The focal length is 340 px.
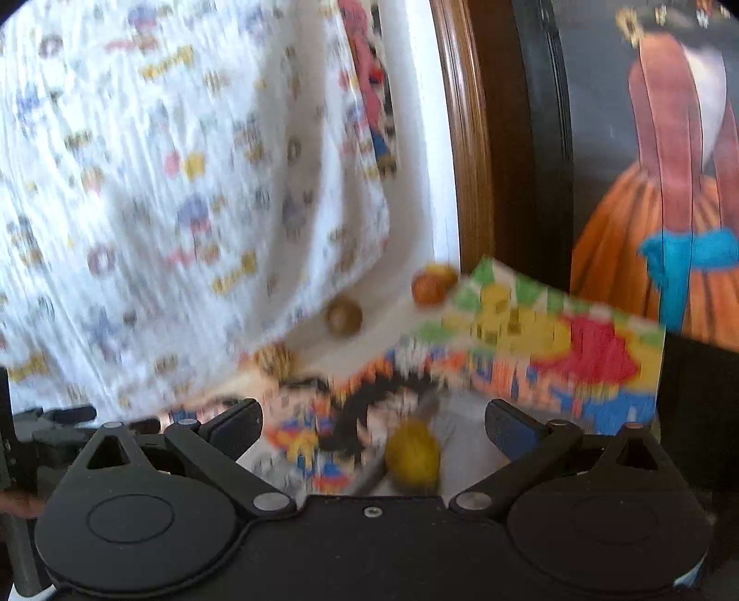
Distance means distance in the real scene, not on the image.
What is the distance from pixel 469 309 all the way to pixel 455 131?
0.325m

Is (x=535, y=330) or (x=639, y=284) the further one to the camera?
(x=639, y=284)

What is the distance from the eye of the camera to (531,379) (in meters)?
0.385

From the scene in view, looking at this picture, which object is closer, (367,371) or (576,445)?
(576,445)

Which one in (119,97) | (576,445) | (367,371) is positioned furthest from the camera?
(367,371)

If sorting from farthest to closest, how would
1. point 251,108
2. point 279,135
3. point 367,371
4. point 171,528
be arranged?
point 367,371 > point 279,135 > point 251,108 > point 171,528

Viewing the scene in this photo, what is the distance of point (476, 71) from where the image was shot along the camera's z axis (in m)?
0.469

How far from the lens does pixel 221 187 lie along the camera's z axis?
0.363 m

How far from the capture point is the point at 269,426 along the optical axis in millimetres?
400

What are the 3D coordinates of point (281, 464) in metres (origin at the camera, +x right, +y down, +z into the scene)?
(-0.096, 0.155, 0.338)

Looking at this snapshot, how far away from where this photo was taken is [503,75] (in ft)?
1.698

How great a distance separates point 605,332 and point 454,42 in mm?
558

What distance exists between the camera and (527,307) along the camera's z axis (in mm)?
559

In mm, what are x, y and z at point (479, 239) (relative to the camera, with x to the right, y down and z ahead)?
(204, -152, 627)

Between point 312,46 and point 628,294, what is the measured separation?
786mm

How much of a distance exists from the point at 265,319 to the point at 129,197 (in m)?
0.253

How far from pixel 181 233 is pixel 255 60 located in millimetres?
237

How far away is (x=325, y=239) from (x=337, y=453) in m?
0.300

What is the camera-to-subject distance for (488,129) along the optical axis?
0.520 m

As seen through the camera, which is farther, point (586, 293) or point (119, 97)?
point (586, 293)

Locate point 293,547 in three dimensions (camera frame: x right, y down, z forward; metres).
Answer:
(-0.012, 0.034, 0.043)

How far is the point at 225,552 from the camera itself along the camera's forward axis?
4.0cm

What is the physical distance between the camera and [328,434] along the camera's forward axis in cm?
37.9
